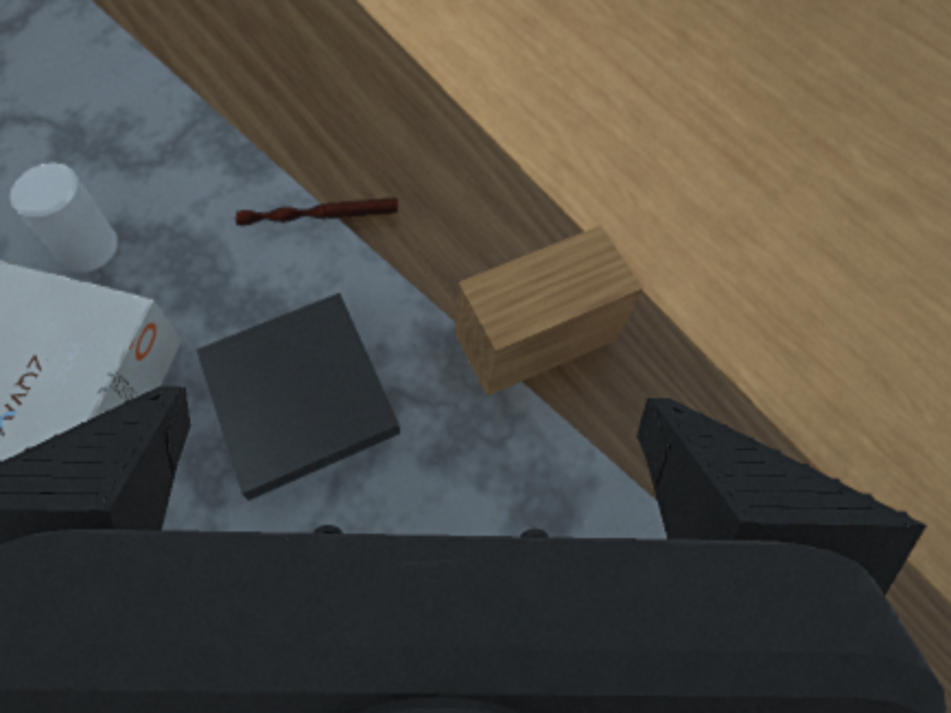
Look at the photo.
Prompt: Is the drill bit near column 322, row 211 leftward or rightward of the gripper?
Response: left

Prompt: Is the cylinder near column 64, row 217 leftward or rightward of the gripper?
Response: left

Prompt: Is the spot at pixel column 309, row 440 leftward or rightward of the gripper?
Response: left

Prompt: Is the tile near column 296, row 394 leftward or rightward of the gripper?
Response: left

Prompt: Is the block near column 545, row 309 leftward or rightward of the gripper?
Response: right

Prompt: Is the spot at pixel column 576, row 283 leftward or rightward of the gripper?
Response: right

